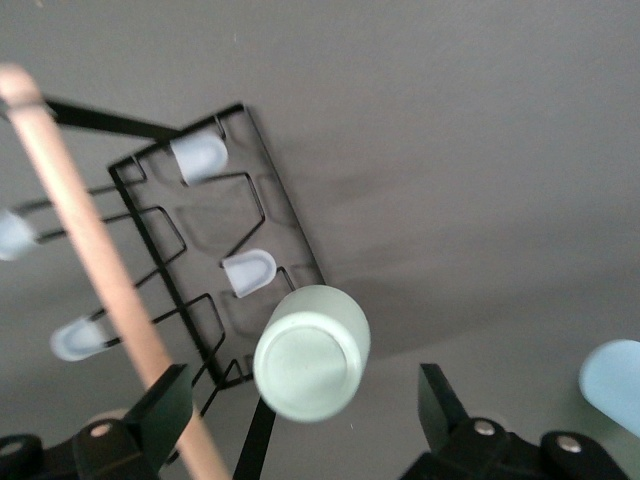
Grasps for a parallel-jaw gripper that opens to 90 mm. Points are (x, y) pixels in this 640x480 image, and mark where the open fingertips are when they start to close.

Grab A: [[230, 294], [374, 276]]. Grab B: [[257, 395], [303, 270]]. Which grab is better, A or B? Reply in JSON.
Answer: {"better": "B", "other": "slips"}

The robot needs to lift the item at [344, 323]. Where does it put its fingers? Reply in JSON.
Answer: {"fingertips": [[242, 340], [378, 352]]}

